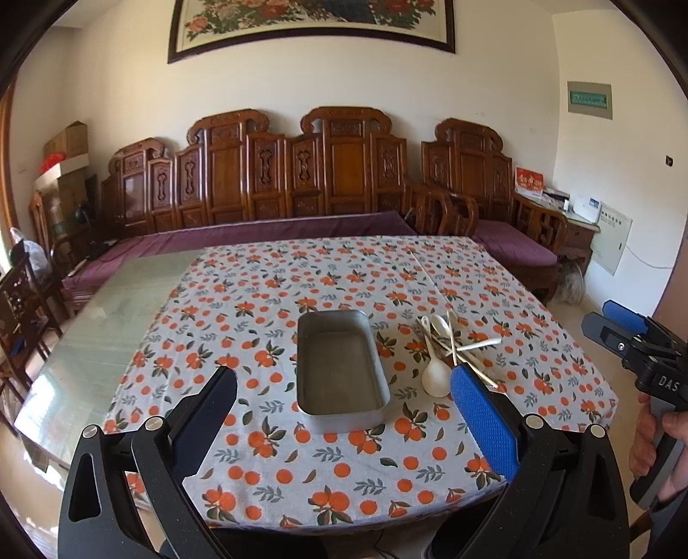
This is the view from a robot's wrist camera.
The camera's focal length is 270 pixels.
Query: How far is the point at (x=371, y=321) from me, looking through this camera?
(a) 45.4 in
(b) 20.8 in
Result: b
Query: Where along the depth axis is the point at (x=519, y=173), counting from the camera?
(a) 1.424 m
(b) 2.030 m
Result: a
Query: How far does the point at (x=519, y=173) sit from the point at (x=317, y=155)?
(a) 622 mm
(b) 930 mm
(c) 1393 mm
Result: c
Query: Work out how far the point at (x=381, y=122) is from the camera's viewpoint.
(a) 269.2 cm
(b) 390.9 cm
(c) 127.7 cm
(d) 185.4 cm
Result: c
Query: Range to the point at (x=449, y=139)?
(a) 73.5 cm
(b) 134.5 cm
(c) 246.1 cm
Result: b
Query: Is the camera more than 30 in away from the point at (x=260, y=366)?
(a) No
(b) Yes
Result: a
